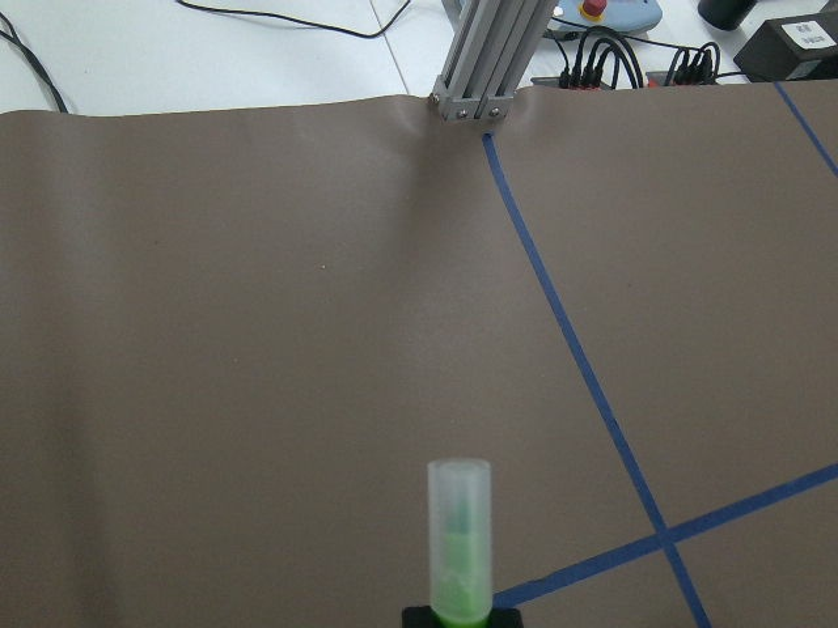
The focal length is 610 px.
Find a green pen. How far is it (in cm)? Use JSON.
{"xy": [460, 550], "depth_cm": 15.0}
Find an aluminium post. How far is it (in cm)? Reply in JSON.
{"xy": [478, 64], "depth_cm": 48.9}
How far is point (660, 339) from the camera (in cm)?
48.7
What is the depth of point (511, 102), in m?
0.542
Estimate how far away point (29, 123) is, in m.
0.432
